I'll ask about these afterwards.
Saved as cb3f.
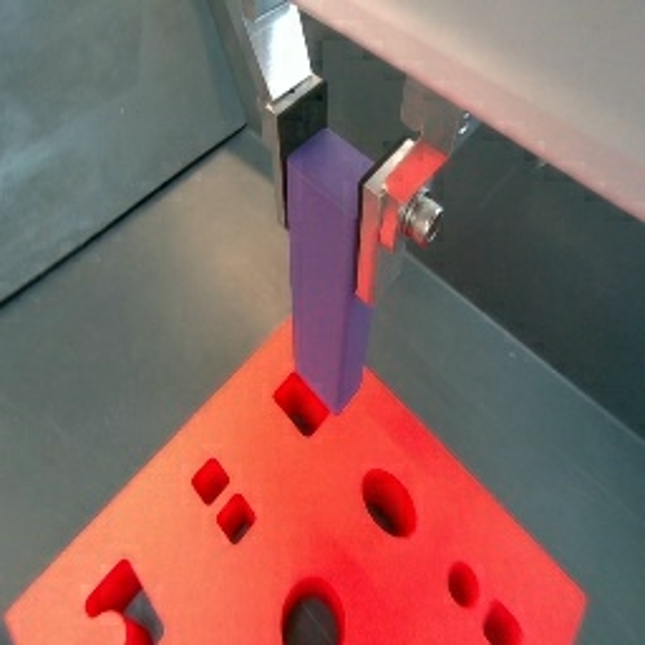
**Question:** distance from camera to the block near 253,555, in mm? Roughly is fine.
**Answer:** around 223 mm

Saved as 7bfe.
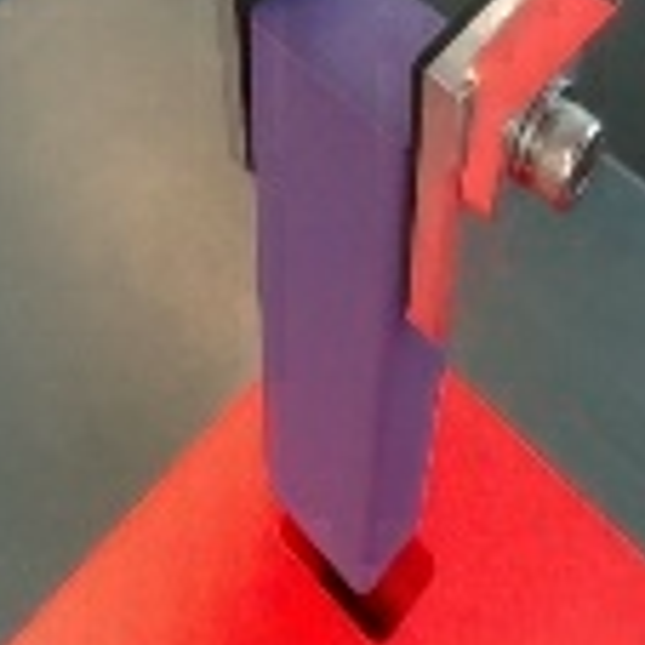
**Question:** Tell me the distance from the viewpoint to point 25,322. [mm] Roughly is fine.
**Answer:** around 309 mm

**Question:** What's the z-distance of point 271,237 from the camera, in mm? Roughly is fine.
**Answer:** around 156 mm

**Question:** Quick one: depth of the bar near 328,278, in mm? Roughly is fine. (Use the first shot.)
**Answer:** around 144 mm

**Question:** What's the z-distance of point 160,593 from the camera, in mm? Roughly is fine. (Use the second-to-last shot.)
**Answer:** around 212 mm

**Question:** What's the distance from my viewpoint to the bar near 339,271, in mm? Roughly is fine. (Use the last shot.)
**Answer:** around 146 mm

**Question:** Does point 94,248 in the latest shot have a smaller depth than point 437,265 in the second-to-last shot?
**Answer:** yes

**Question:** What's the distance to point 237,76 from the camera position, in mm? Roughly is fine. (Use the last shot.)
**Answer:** around 140 mm

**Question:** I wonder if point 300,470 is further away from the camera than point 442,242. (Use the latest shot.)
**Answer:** yes

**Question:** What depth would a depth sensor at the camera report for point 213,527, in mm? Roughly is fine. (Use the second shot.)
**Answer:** around 221 mm

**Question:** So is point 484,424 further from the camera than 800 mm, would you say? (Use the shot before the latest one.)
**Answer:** no

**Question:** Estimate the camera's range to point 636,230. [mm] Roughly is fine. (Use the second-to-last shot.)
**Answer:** around 270 mm

